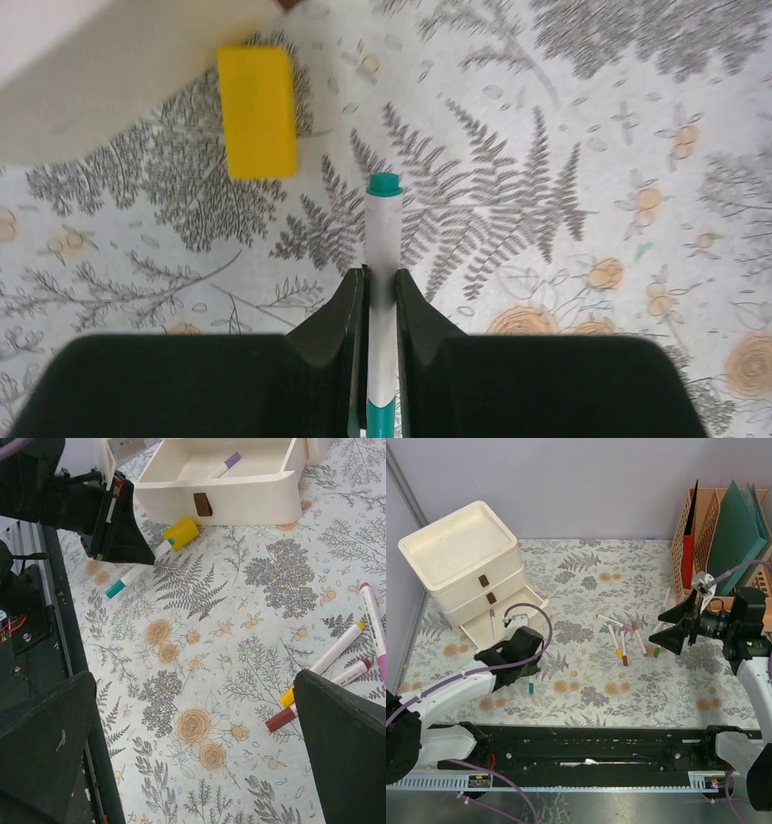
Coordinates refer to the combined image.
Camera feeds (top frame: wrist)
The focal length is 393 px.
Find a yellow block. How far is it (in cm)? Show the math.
Position in the image: (260, 111)
Edge pixels: (254, 46), (262, 178)
Size in the image = √((262 - 254)² + (178 - 46)²) = 132 px
Physical size ≈ 5.0 cm
Depth = focal length · physical size / size in the image = 393 · 5.0 / 132 = 14.9 cm
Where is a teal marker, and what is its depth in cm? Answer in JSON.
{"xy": [384, 218], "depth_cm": 13.6}
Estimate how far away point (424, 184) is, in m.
0.189
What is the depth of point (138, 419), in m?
0.030
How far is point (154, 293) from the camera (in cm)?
18.7
